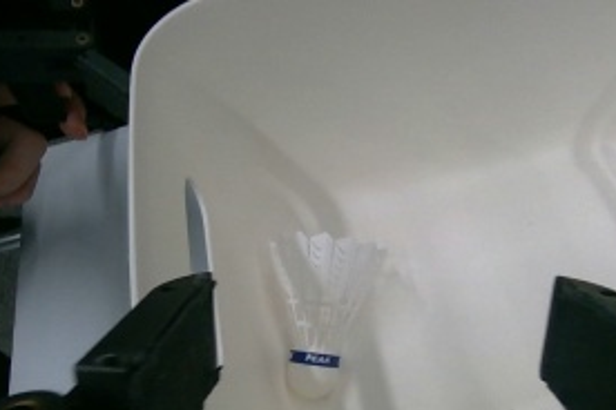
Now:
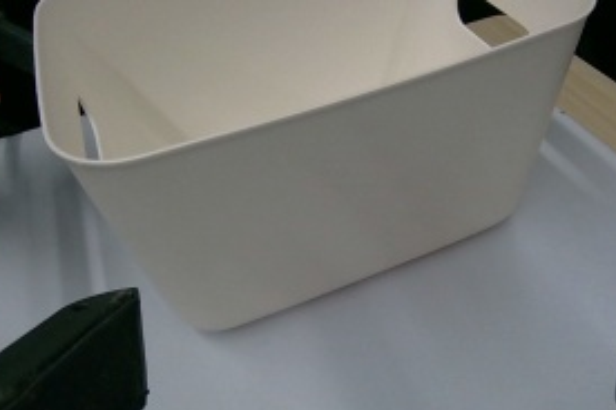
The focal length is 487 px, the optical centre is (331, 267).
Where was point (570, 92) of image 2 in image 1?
out of view
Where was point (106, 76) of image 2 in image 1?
[222, 126]
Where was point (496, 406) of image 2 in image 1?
out of view
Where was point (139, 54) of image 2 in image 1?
[268, 92]
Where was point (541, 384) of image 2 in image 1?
out of view
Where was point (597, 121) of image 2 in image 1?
out of view
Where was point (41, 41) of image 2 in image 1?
[140, 121]
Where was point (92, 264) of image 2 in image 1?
hidden
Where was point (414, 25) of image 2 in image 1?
out of view
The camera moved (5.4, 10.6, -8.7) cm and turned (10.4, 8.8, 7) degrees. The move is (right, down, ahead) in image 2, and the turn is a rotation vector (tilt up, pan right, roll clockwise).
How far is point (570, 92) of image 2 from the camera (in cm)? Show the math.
Same point in image 1: out of view, so can't triangulate
Depth by eye ~ 45.9 cm
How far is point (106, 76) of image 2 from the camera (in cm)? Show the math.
Same point in image 1: (222, 126)
Lens distortion: small
Without the rotation = (222, 126) rotated by (-10.4, -8.8, -7) degrees = (134, 232)
Shift in y = 232 - 76 = 156 px
Pixels from centre = 232 - 267 = -35 px
Depth = (focal length * move down - pixels from centre * move ahead) / shift = (487 * 10.6 - (-35) * (-8.7)) / 156 = (5162.2 - 304.5) / 156 = 4857.7 / 156 = 31.1 cm
